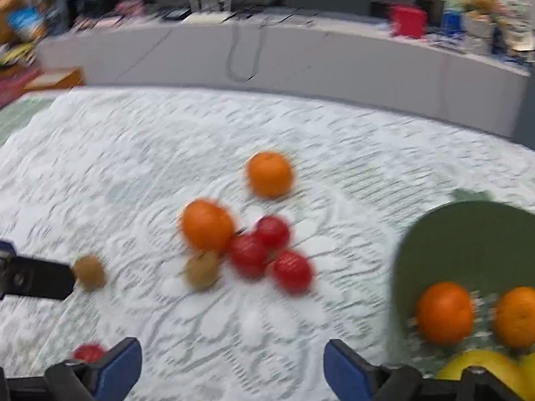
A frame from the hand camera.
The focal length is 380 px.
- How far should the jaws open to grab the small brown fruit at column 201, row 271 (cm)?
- It measures about 2.6 centimetres.
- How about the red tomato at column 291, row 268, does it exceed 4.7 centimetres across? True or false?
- False.
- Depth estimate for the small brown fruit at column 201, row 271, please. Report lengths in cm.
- Estimated at 27.6 centimetres.
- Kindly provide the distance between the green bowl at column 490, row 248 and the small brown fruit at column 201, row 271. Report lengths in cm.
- Best guess: 21.4 centimetres.
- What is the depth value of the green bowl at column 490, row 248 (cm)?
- 23.2 centimetres, roughly.
